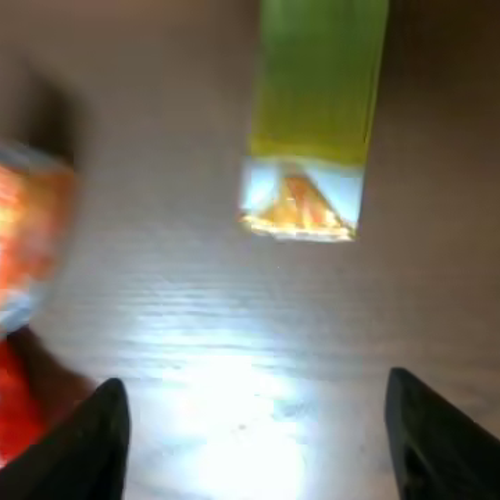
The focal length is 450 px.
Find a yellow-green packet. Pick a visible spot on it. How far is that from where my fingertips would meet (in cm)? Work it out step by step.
Where the fingertips would meet: at (246, 413), depth: about 9.5 cm
Yellow-green packet: at (321, 34), depth: about 12.8 cm
Ahead = object depth - fingertip depth = 12.8 - 9.5 = 3.3 cm
Right of the fingertips: about 2.1 cm
Down from the fingertips: about -9.6 cm
Distance = sqrt(ahead^2 + right^2 + down^2) = sqrt(3.3^2 + 2.1^2 + (-9.6)^2) = 10.4 cm
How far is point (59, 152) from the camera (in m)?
0.195
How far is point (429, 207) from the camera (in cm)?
19.2
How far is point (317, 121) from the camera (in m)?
0.134
